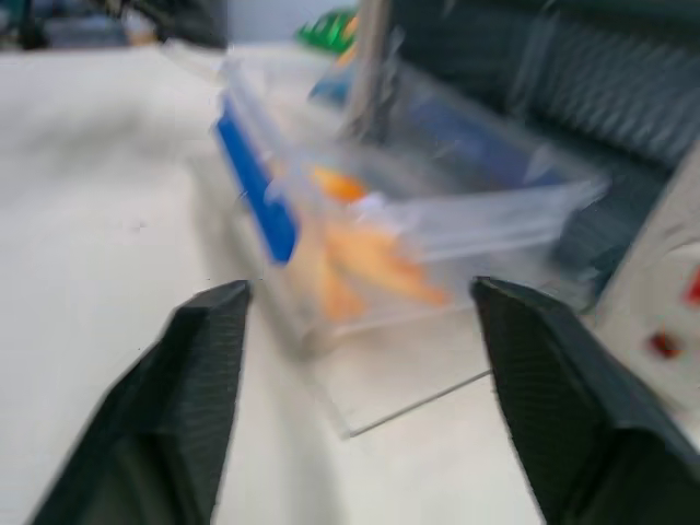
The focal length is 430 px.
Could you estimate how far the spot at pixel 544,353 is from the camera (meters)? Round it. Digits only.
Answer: 0.07
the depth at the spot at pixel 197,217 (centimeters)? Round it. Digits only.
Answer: 31
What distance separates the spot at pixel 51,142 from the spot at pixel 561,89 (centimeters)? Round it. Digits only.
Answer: 48
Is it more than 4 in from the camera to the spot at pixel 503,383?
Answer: no
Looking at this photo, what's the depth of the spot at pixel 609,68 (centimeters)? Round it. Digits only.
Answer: 38
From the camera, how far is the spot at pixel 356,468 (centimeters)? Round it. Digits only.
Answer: 17
